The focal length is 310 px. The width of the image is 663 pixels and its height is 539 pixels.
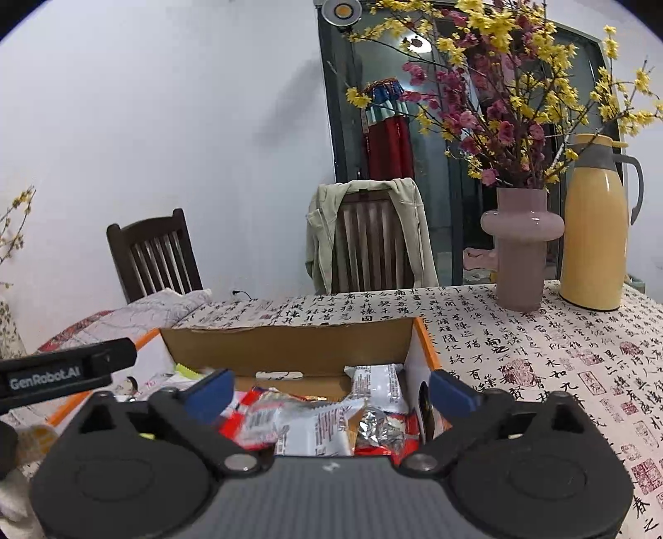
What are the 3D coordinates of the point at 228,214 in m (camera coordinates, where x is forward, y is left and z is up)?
(1.606, 0.579, 0.473)

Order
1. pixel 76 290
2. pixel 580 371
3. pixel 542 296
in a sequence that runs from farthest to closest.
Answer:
pixel 76 290 → pixel 542 296 → pixel 580 371

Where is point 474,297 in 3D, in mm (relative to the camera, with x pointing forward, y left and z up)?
(522, -258, 2)

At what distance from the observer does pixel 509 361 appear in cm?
32.3

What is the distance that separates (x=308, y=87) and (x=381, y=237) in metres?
1.157

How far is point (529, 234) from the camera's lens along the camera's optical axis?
1.291 feet

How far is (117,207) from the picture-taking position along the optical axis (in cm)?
78.3

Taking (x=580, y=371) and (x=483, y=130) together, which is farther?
(x=483, y=130)

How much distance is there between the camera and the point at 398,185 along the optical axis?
1206 millimetres

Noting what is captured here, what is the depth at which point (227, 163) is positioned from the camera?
5.153 feet

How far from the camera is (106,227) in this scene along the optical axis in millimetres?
741

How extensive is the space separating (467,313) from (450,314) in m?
0.030

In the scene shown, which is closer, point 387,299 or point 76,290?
point 387,299

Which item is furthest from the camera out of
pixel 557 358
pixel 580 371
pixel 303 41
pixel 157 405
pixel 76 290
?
pixel 303 41

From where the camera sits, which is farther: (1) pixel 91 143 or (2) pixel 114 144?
(2) pixel 114 144

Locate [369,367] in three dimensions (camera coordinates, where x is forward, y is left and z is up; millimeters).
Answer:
(312, -38, -70)

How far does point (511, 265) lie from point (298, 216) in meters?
1.536

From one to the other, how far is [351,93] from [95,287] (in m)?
0.830

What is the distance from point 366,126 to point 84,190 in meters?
1.189

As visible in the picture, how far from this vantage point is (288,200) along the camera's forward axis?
1786 millimetres

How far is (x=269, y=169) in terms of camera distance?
170.4cm

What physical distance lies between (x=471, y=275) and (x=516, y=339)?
104.95 inches

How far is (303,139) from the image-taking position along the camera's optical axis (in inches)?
66.86
